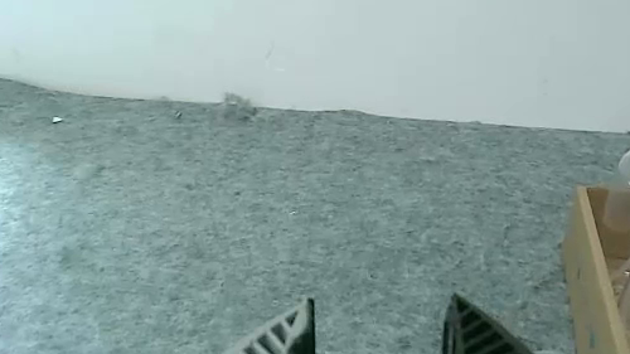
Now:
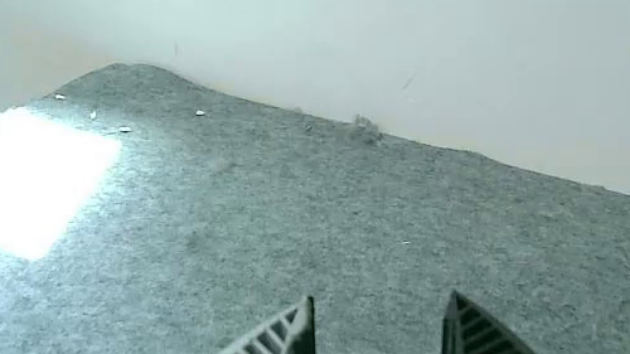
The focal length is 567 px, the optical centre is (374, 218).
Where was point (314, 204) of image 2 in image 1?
[193, 193]
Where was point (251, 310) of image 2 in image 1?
[139, 314]
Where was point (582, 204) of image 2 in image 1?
[461, 142]
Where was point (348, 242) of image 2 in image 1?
[233, 224]
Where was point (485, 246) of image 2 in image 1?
[372, 200]
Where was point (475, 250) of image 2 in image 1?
[363, 206]
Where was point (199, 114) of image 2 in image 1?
[56, 121]
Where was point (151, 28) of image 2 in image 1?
out of view
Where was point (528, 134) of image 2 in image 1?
[399, 82]
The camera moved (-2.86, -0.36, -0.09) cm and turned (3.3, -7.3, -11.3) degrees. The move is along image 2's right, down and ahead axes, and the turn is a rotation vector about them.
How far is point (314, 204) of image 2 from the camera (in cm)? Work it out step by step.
Match in image 1: (193, 193)
Lens distortion: small
With the camera's turn undone = (193, 193) rotated by (-3.3, 7.3, 11.3) degrees = (275, 199)
Shift in x = 275 - 314 = -39 px
Pixels from centre = 275 - 374 = -99 px
Depth = (focal length * move right - pixels from centre * move ahead) / shift = (567 * (-2.86) - (-99) * (-0.09)) / (-39) = (-1621.62 - 8.91) / (-39) = -1630.53 / (-39) = 41.8 cm
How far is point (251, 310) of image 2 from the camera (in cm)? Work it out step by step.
Match in image 1: (139, 314)
Lens distortion: small
With the camera's turn undone = (139, 314) rotated by (-3.3, 7.3, 11.3) degrees = (201, 303)
Shift in x = 201 - 251 = -50 px
Pixels from centre = 201 - 374 = -173 px
Depth = (focal length * move right - pixels from centre * move ahead) / shift = (567 * (-2.86) - (-173) * (-0.09)) / (-50) = (-1621.62 - 15.57) / (-50) = -1637.19 / (-50) = 32.7 cm
